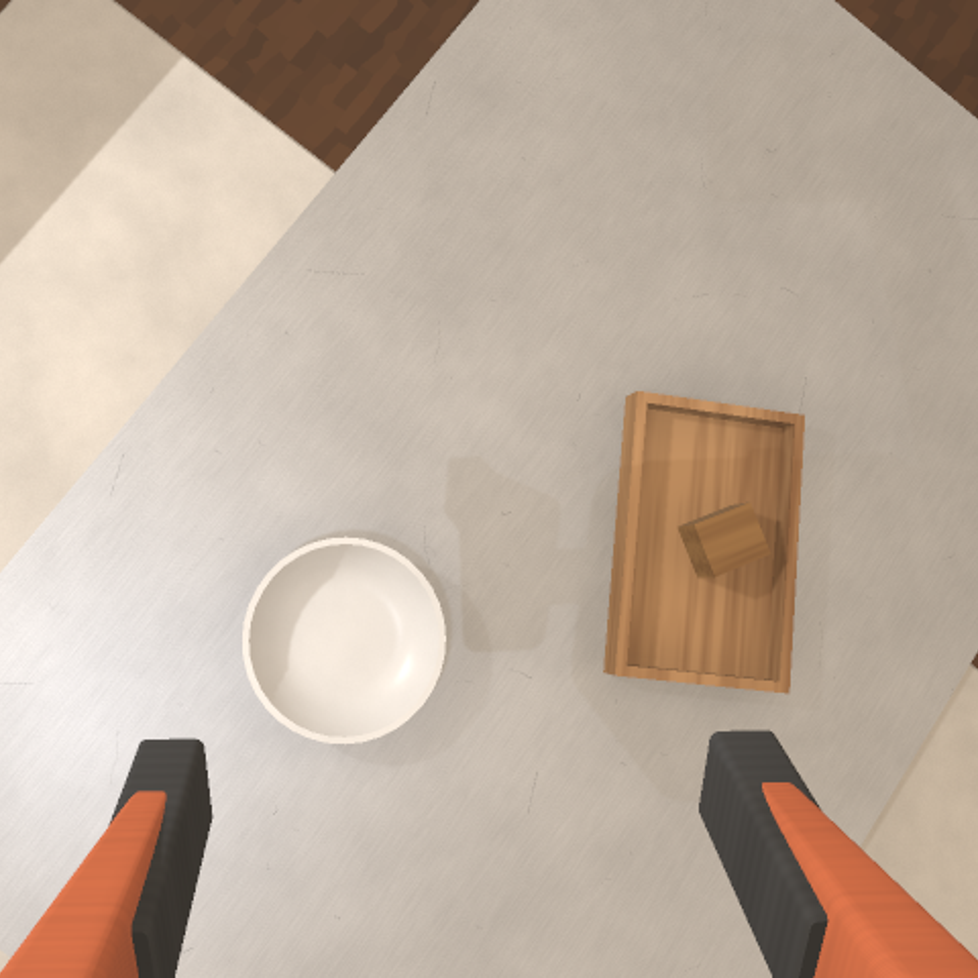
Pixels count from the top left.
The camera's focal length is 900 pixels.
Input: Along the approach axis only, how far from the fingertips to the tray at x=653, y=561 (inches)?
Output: 10.9 in
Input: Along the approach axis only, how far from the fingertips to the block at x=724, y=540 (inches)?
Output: 10.5 in
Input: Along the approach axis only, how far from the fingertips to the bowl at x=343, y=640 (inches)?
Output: 9.5 in
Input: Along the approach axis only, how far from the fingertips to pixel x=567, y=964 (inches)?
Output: 7.2 in
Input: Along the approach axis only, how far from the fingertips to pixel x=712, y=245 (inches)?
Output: 14.3 in
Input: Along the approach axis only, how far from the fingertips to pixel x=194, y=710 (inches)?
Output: 8.7 in
